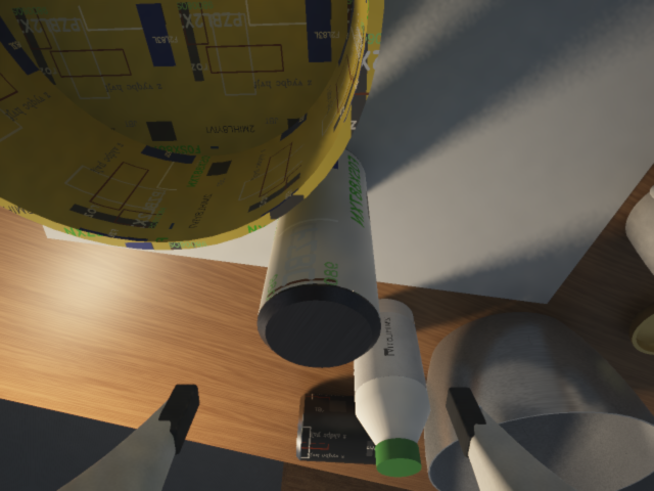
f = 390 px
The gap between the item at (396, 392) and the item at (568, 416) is 0.018m.
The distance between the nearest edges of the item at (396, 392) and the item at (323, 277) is 0.102m.
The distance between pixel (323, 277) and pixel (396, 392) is 0.159m.
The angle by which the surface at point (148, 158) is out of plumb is 2 degrees.
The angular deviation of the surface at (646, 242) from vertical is 5 degrees.
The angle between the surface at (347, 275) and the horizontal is 90 degrees.
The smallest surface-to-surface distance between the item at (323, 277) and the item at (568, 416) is 0.150m.
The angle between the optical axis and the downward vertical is 39 degrees.
